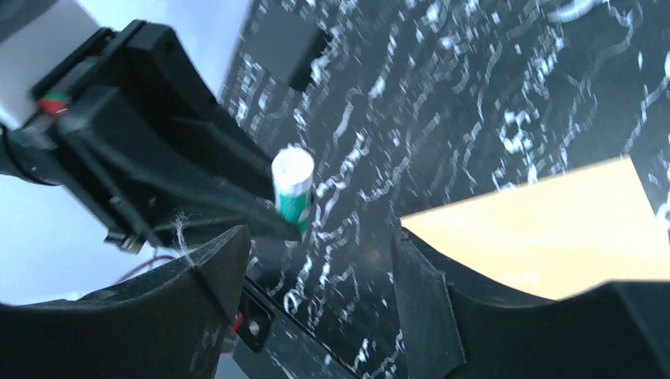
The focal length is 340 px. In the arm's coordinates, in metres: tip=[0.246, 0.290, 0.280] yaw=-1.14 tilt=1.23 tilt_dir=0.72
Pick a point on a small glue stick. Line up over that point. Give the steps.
Small glue stick: at (294, 161)
Spot straight below the gripper: (488, 258)
Error right in the picture ≈ -0.018 m
Error up in the picture ≈ 0.038 m
Picture right, in the arm's axes = (cos(yaw), sin(yaw)) = (cos(-1.14), sin(-1.14)) = (0.418, -0.909)
Picture up, in the arm's axes = (-sin(yaw), cos(yaw)) = (0.909, 0.418)
Move = error right × picture right + error up × picture up = -0.018 × (0.418, -0.909) + 0.038 × (0.909, 0.418) = (0.027, 0.032) m
Target = tip + move = (0.246, 0.290) + (0.027, 0.032) = (0.273, 0.322) m
Distance to move = √(0.027² + 0.032²) = 0.042 m
Lined up before the move (within 0.02 m)? 0.042 ≥ 0.02, so no
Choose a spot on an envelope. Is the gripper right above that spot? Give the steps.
Envelope: at (562, 234)
Spot straight below the gripper: (488, 258)
Error right in the picture ≈ 0.066 m
Error up in the picture ≈ 0.018 m
Picture right, in the arm's axes = (cos(yaw), sin(yaw)) = (cos(-1.14), sin(-1.14)) = (0.418, -0.909)
Picture up, in the arm's axes = (-sin(yaw), cos(yaw)) = (0.909, 0.418)
Move = error right × picture right + error up × picture up = 0.066 × (0.418, -0.909) + 0.018 × (0.909, 0.418) = (0.044, -0.052) m
Target = tip + move = (0.246, 0.290) + (0.044, -0.052) = (0.290, 0.238) m
Distance to move = √(0.044² + (-0.052)²) = 0.068 m
Lined up (within 0.02 m)? 0.068 ≥ 0.02, so no
